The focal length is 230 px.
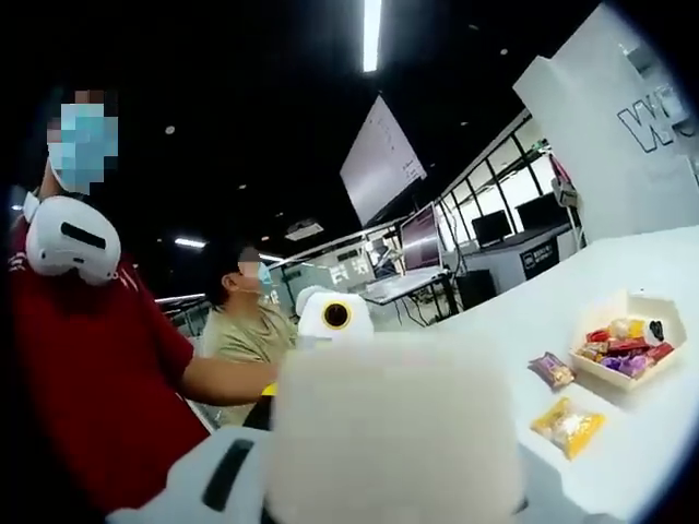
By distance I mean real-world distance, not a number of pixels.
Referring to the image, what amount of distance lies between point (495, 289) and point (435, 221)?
1.971 m

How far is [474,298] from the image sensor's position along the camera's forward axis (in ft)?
8.008

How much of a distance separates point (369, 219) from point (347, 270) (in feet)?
12.047

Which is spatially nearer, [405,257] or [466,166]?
[405,257]

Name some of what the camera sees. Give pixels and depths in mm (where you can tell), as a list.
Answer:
- hexagonal container (612, 380)
- white table (524, 328): 381 mm
- blurred white mass (393, 426)
- yellow food packet (568, 424)
- olive shirt (246, 338)

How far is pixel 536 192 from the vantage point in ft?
8.600

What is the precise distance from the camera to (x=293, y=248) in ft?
16.120

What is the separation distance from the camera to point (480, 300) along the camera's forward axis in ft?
7.842

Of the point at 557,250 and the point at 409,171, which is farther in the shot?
the point at 557,250

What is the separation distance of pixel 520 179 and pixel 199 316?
7.128m

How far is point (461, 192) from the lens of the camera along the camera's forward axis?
4658 mm

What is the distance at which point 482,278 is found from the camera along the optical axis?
2.331 meters

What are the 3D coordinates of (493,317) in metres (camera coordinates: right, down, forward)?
(0.338, 0.116, 0.519)

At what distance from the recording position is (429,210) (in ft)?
2.563

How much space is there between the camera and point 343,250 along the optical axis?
4.731m

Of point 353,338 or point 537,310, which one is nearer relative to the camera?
point 353,338

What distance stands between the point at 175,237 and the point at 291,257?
2696 millimetres

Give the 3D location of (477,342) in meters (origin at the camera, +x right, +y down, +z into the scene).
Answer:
(0.244, 0.147, 0.426)
